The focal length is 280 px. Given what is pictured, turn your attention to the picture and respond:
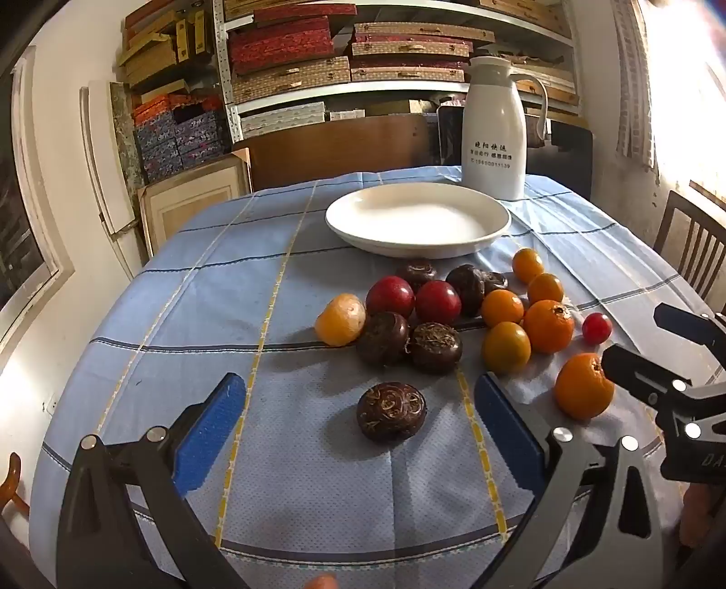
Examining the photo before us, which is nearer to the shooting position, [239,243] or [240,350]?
[240,350]

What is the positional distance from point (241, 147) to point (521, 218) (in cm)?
120.7

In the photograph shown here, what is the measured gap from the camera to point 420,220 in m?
0.395

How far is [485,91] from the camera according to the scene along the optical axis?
1.239ft

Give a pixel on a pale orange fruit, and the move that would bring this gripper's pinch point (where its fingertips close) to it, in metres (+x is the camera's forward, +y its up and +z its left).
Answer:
[340, 320], offset (0.074, 0.019, 0.013)

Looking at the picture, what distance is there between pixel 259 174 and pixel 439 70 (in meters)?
0.983

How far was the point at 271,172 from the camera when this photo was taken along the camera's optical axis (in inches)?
44.93

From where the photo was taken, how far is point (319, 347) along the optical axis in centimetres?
22.7

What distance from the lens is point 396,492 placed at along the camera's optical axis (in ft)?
0.419

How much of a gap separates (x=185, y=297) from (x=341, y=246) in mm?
219

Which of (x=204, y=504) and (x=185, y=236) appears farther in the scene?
(x=185, y=236)

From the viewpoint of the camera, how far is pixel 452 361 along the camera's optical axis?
18.3cm

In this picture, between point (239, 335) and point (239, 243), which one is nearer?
point (239, 335)

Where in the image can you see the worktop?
(136,318)

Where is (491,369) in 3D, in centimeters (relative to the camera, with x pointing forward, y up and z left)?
(17.8, -5.1, -9.4)

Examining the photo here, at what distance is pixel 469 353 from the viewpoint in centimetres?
20.3

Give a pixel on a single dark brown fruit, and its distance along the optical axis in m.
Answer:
(390, 411), 0.151 m

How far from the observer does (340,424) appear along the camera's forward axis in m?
0.169

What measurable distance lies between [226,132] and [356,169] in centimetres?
68.1

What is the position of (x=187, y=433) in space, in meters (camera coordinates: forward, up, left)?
(0.065, -0.041, 0.051)
